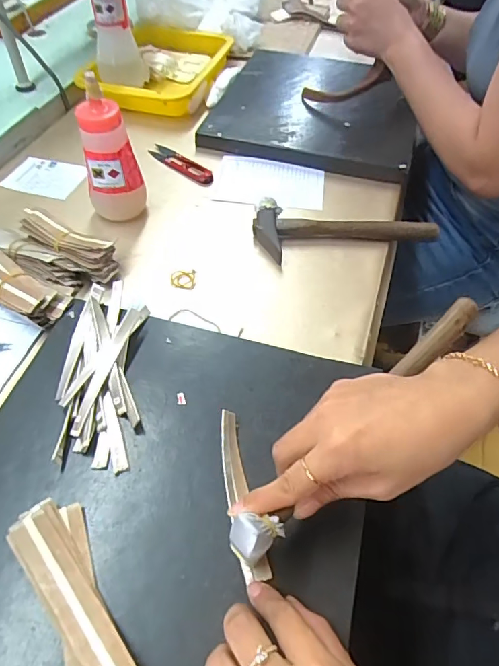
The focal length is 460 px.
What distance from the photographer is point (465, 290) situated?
0.708m

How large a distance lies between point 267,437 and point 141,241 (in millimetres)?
295

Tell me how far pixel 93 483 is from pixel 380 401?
22.0cm

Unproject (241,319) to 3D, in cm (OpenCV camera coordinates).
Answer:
(-0.8, -1.4, 47.7)

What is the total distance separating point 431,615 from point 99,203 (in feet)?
1.743

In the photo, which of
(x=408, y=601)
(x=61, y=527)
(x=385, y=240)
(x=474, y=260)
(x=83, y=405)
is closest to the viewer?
(x=61, y=527)

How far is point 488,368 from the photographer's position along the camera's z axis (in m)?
0.288

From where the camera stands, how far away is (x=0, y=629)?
0.954 feet

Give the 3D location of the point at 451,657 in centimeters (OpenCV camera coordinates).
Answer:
(14.6, 23.4, 33.4)

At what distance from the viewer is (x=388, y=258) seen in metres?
0.539

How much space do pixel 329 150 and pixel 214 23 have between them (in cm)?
42.7

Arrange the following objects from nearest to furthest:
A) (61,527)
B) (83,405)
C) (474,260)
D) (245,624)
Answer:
(245,624), (61,527), (83,405), (474,260)

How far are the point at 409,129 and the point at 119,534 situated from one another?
0.661 meters

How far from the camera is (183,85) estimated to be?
2.591ft

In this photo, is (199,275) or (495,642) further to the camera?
(199,275)

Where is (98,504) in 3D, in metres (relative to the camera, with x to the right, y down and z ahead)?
(-0.111, 0.125, 0.339)

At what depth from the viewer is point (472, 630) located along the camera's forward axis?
0.339m

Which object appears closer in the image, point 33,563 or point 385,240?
point 33,563

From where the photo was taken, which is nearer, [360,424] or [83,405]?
[360,424]

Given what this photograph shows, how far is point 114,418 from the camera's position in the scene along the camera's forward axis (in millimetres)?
374

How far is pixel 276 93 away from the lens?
72.7cm

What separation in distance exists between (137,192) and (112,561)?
1.307 feet

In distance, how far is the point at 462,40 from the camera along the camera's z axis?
28.96 inches
